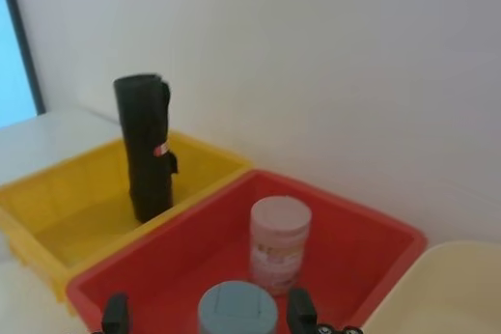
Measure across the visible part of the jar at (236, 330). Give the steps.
Actual span: about 4.5 cm
Opposite edges: (199, 330), (275, 330)
Span in pixels = 275 - 199 = 76 px
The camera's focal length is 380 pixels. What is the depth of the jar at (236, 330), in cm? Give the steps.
Distance = focal length * actual span / span in pixels = 380 * 4.5 / 76 = 22.5 cm
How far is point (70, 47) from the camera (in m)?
0.689
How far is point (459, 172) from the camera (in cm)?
33.0
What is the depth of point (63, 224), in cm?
44.3
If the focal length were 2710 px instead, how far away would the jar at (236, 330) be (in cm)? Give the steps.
Distance = focal length * actual span / span in pixels = 2710 * 4.5 / 76 = 160.5 cm
